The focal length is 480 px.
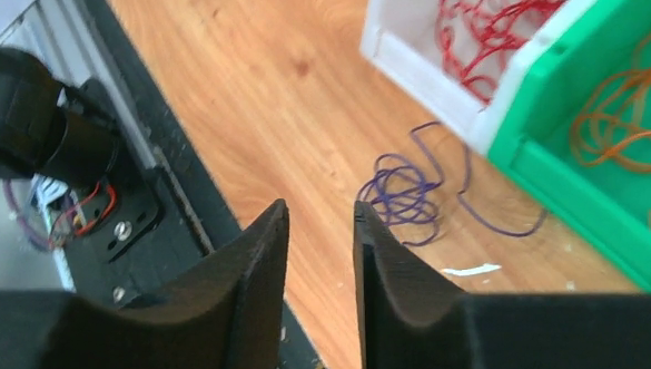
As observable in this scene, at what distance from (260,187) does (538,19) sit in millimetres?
234

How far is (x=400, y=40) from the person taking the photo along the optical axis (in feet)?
1.09

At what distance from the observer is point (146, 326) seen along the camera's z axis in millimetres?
45

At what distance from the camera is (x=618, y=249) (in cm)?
23.0

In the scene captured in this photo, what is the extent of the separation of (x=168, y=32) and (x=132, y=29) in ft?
0.18

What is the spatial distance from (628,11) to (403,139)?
15.5 cm

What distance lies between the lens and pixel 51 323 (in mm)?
35

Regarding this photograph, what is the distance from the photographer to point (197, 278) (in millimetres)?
89

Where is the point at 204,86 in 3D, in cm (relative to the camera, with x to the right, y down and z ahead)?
(-11.1, -9.0, 43.7)

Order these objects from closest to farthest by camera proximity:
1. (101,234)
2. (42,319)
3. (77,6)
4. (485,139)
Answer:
1. (42,319)
2. (485,139)
3. (101,234)
4. (77,6)

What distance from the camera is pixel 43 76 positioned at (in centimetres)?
36.0

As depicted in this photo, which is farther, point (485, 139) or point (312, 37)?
point (312, 37)

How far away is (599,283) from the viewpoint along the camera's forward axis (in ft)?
0.85

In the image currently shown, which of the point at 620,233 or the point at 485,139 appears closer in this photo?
the point at 620,233

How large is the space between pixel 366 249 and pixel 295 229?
9.90 inches

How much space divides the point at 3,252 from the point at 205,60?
10.97 inches

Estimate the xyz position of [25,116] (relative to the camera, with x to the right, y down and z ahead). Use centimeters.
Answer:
(-21.4, -4.9, 34.4)

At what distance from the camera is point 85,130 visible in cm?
40.4

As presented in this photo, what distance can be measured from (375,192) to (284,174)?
77mm

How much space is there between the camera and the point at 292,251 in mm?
348

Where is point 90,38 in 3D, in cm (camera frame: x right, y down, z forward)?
(-26.6, -16.6, 53.8)

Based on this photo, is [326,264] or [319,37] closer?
[326,264]

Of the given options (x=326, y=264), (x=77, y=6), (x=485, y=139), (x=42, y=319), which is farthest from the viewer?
(x=77, y=6)
